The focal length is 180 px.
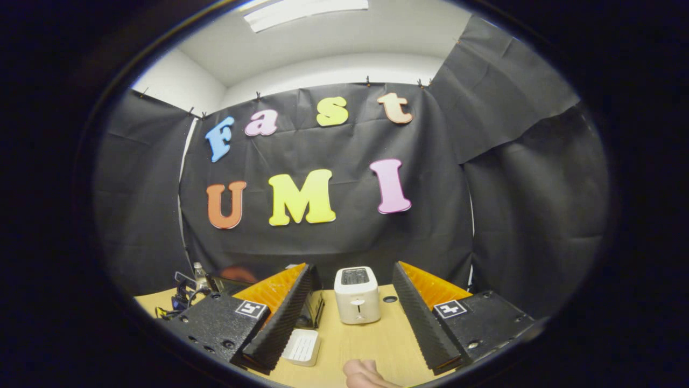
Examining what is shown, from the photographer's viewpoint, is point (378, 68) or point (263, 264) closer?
point (263, 264)

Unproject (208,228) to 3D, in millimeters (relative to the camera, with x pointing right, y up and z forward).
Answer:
(-869, -217, 822)

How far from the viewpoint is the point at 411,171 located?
2.778 feet

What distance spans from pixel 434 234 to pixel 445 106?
34.69 inches

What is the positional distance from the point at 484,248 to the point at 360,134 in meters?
0.964

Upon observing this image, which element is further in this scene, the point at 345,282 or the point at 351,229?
the point at 351,229

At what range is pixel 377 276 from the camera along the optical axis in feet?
2.500

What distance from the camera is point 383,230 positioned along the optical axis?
811mm

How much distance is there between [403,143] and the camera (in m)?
0.874

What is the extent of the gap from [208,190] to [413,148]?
1288 millimetres

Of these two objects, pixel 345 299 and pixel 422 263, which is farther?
pixel 422 263

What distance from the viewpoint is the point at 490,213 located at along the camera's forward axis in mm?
608

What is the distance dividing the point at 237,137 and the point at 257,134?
16.5 centimetres

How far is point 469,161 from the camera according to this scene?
2.436 feet

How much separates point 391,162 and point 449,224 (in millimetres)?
480

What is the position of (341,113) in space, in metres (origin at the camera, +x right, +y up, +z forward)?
(-0.032, 0.574, 0.936)

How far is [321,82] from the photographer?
115.8 cm

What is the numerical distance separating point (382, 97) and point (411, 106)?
19.9 centimetres

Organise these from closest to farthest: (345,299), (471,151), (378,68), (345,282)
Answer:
(345,299) → (345,282) → (471,151) → (378,68)

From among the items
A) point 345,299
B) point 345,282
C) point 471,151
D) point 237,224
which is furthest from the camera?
point 237,224

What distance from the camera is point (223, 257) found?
30.99 inches

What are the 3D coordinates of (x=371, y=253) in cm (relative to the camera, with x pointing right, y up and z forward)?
(12.0, -30.1, 79.4)

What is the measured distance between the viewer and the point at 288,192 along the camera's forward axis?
0.871m
